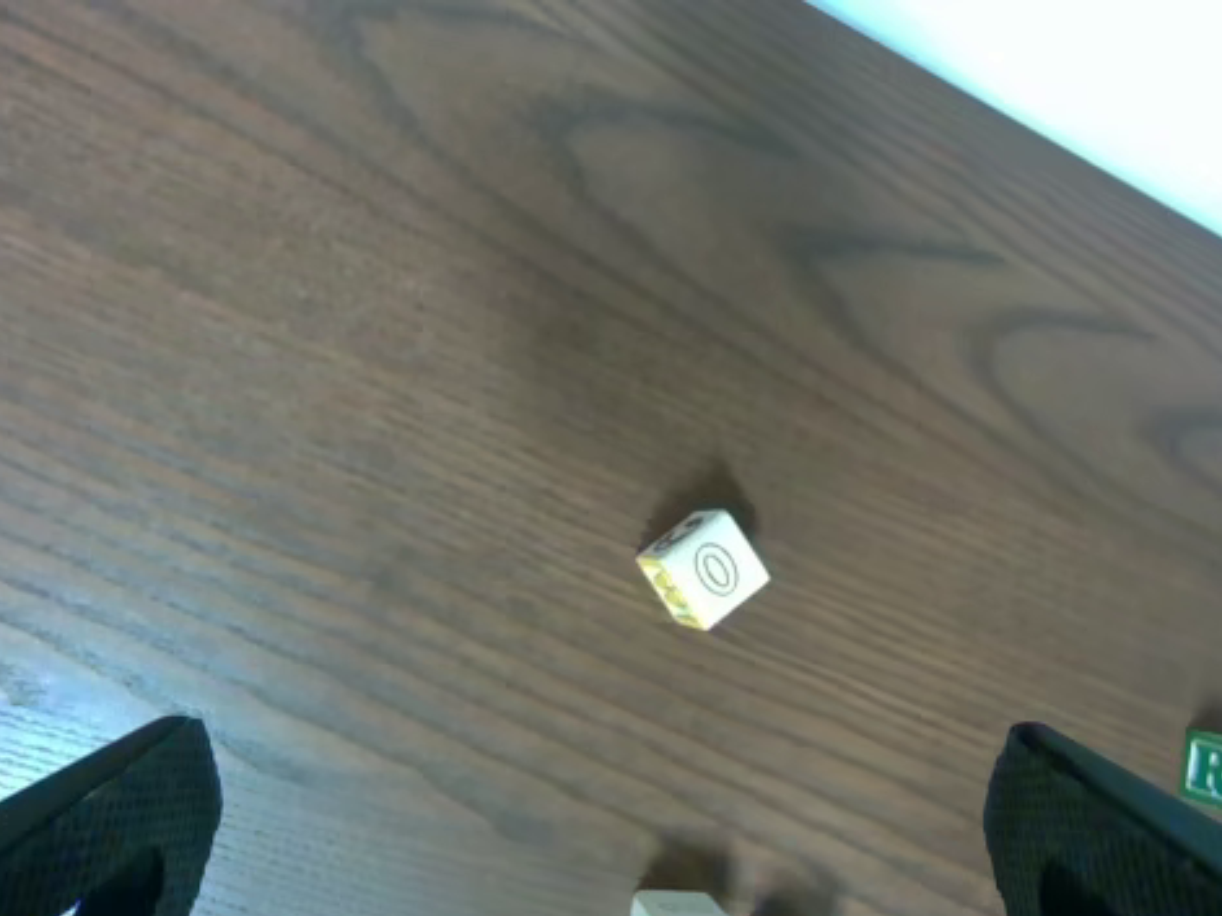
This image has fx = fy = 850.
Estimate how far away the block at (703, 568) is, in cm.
29.2
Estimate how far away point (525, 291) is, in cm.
31.0
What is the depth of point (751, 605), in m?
0.326
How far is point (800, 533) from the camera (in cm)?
33.3
